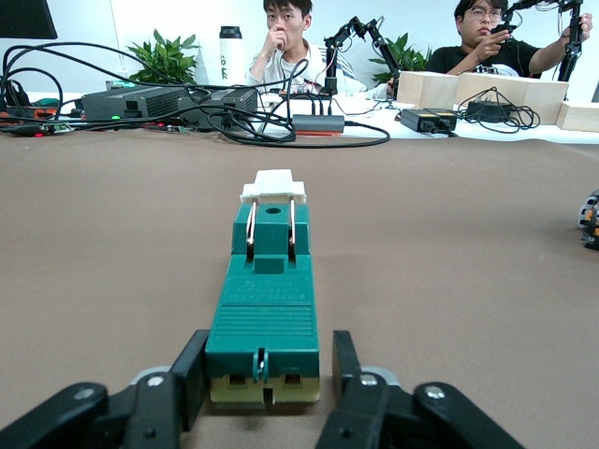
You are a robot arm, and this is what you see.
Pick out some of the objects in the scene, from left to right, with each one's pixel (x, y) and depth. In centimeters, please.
- white bottle: [230, 39], 107.4 cm
- light wooden block: [424, 90], 95.6 cm
- black power adapter: [487, 111], 82.5 cm
- light wooden block: [546, 98], 80.6 cm
- light wooden block: [573, 116], 77.6 cm

